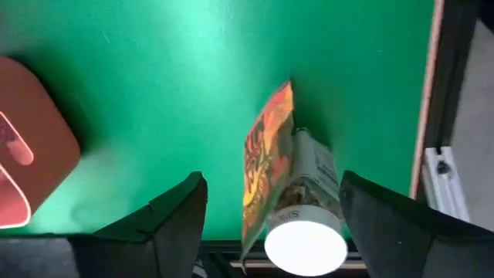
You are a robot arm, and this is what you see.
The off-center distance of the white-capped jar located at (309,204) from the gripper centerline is 0.022m to the right.
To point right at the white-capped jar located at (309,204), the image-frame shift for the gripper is down.
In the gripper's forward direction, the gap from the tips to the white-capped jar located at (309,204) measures 0.019m.
